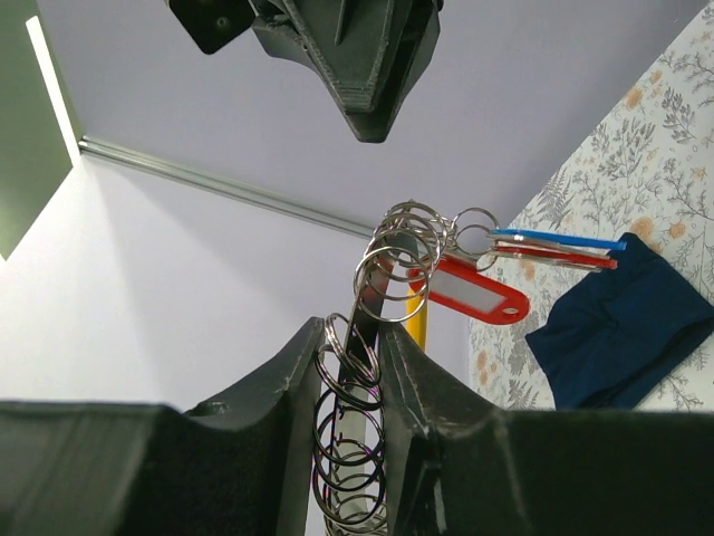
> Quick sanity check: the spot at pixel (200, 68) more than 34 centimeters out from the camera?
Yes.
> quick check: the spot at pixel (658, 134) or the spot at pixel (671, 292) closer to cam? Reply in plain English.
The spot at pixel (671, 292) is closest.
> So how far away from us is the spot at pixel (64, 143) in this picture in cm? Reply in plain English.
The camera is 254.8 centimeters from the spot at pixel (64, 143).
> Depth of the spot at pixel (387, 279) from the viewer in cm? Reply in plain English.
Its depth is about 12.7 centimeters.
> Give me the depth of the spot at pixel (222, 102). [cm] Reply in plain English.
The depth is 83.3 centimeters.
> In this picture, how far from the camera is the spot at pixel (229, 72) in cm? Reply in plain English.
Depth: 78.1 centimeters.
> What's the distance between the spot at pixel (387, 279) and the spot at pixel (64, 143) in cm? Reply in plain English.
I get 309.6 centimeters.
